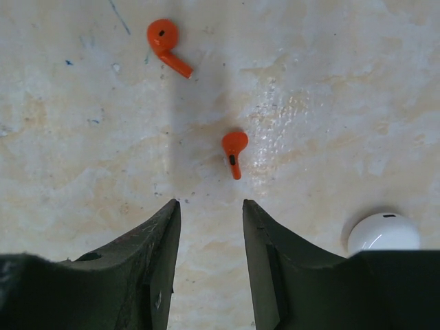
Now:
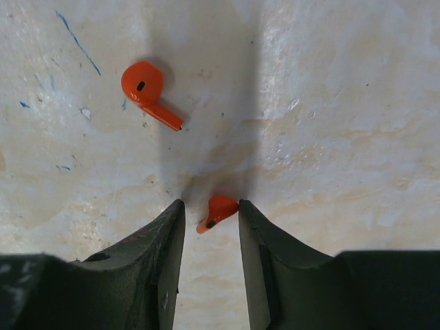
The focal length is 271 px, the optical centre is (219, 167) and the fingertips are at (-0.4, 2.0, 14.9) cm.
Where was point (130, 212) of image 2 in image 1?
[147, 166]
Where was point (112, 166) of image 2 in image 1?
[134, 118]
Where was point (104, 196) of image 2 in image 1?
[125, 150]
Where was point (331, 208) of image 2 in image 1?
[324, 156]
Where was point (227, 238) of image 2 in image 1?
[235, 194]
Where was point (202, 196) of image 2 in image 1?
[210, 145]
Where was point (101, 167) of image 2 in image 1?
[125, 119]
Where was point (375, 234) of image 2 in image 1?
[367, 184]
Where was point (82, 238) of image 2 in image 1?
[103, 198]
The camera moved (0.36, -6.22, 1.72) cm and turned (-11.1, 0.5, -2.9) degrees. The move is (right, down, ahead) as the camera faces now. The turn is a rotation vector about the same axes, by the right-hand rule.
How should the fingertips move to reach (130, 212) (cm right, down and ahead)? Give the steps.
Same point in image 1: (147, 166)
Lens distortion: small
With the camera's turn undone = (147, 166) rotated by (11.1, -0.5, 2.9) degrees = (144, 109)
Shift in y = 109 - 212 = -103 px
Pixels from centre = 109 - 167 = -58 px
Depth = (focal length * move down - pixels from centre * move ahead) / shift = (271 * (-6.22) - (-58) * 1.72) / (-103) = (-1685.62 - (-99.76)) / (-103) = -1585.86 / (-103) = 15.4 cm
Right of the camera = (x - centre x) * depth / focal length = (130 - 219) * 15.4 / 271 = -5.1 cm
Down from the camera = (y - centre y) * depth / focal length = (212 - 167) * 15.4 / 271 = 2.6 cm
Offset = (right, down, depth) - fingertips = (-5.1, 2.6, 15.4) - (-0.4, 2.0, 14.9) = (-4.7, 0.6, 0.5) cm
Between the fingers? maybe
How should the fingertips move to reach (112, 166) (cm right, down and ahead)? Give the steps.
Same point in image 1: (134, 118)
Lens distortion: small
With the camera's turn undone = (134, 118) rotated by (11.1, -0.5, 2.9) degrees = (130, 56)
Shift in y = 56 - 166 = -110 px
Pixels from centre = 56 - 167 = -111 px
Depth = (focal length * move down - pixels from centre * move ahead) / shift = (271 * (-6.22) - (-111) * 1.72) / (-110) = (-1685.62 - (-190.92)) / (-110) = -1494.7 / (-110) = 13.6 cm
Right of the camera = (x - centre x) * depth / focal length = (112 - 219) * 13.6 / 271 = -5.4 cm
Down from the camera = (y - centre y) * depth / focal length = (166 - 167) * 13.6 / 271 = -0.1 cm
Offset = (right, down, depth) - fingertips = (-5.4, -0.1, 13.6) - (-0.4, 2.0, 14.9) = (-5.0, -2.1, -1.3) cm
Between the fingers? no
